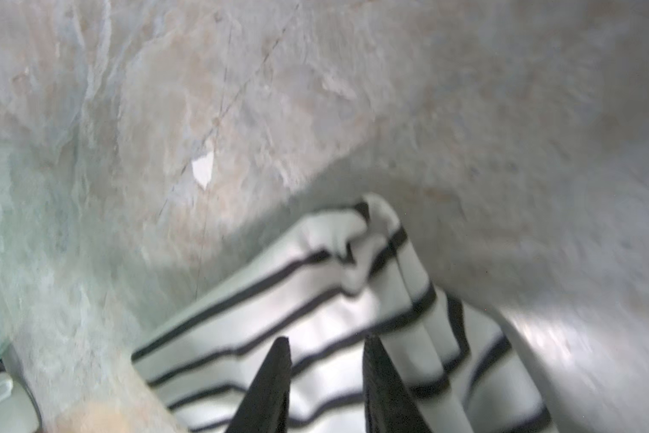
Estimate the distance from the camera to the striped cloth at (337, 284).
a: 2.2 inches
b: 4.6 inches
b
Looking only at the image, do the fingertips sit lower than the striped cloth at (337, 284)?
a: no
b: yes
b
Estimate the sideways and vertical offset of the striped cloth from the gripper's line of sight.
right by 0.3 inches, up by 0.1 inches
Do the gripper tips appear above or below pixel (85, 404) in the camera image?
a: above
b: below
a
